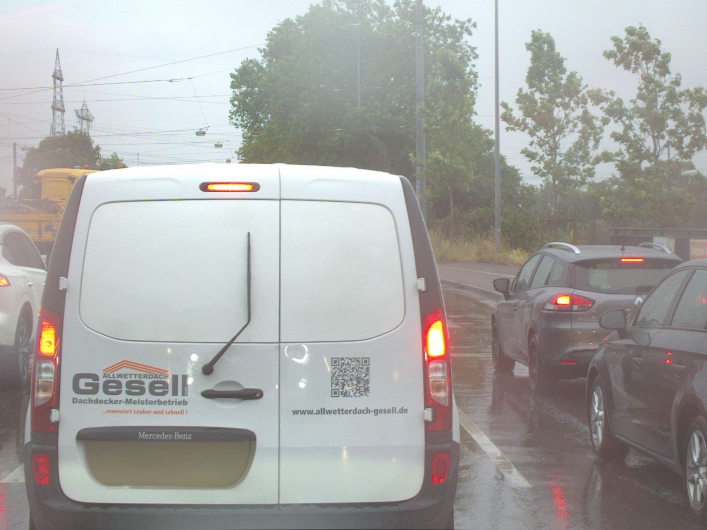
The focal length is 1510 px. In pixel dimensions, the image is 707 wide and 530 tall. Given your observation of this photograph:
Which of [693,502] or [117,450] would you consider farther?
[693,502]

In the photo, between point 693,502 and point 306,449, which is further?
point 693,502

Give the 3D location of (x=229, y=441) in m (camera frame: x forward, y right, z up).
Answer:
(5.74, -0.47, -0.66)

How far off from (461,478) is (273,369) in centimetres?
83

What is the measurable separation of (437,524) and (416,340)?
0.70 meters

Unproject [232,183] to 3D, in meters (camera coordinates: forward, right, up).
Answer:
(5.87, -0.47, 0.31)

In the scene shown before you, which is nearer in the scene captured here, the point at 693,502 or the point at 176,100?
the point at 176,100

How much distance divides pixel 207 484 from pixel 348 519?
551 millimetres

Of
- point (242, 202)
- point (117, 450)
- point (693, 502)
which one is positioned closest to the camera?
point (117, 450)

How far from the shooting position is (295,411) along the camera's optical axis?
227 inches

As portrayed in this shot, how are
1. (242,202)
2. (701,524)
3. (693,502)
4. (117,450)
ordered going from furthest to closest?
(693,502), (701,524), (242,202), (117,450)

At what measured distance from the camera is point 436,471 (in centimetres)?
566

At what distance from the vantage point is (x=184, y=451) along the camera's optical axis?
5759 mm

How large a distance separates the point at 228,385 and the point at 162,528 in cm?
58

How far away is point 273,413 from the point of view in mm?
5772

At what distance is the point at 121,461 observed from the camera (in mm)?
5809

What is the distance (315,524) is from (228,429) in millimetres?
487

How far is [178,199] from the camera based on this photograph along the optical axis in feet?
19.1

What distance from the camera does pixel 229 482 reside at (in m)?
5.65

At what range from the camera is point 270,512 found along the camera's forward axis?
5.72m

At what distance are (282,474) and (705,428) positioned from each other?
10.5 ft

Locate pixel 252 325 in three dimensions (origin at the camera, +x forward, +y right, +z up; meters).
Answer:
(5.76, -0.39, -0.23)

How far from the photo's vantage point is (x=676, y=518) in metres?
7.76
